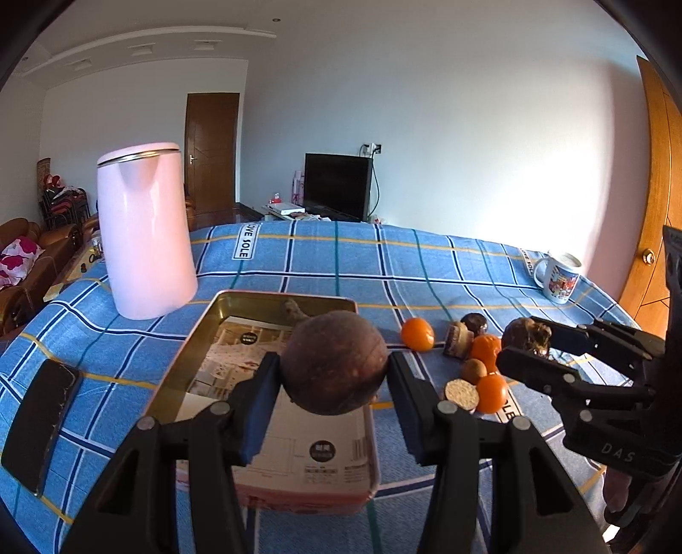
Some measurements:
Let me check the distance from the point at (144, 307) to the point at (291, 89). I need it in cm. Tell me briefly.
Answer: Around 298.7 cm, point to point.
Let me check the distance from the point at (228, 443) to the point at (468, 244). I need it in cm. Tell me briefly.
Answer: Around 55.1 cm, point to point.
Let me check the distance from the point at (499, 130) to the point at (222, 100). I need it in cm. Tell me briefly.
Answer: Around 413.4 cm, point to point.
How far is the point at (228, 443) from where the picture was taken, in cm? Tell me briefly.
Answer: 6.3 cm.
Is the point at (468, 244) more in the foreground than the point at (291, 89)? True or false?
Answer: True.
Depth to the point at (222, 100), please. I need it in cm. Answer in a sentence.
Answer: I'd say 311.8 cm.
